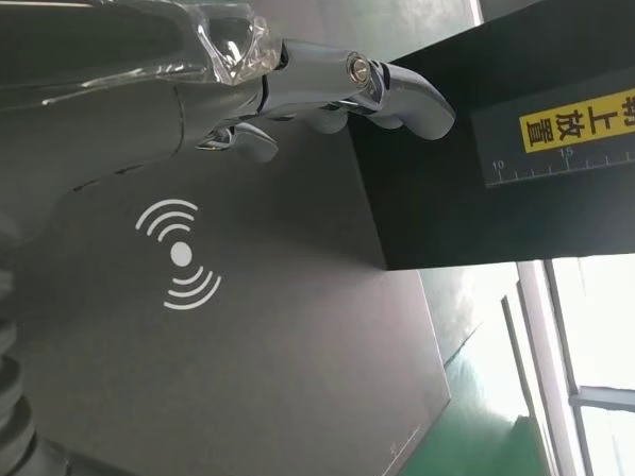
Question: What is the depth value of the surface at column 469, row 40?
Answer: The camera is 11.0 in from the surface at column 469, row 40.

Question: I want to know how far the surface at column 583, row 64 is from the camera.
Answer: Around 9.6 in.

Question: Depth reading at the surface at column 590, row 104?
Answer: Close to 9.7 in.

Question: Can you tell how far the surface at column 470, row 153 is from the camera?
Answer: Maybe 11.8 in.

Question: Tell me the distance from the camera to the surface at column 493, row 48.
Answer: Depth: 10.7 in.

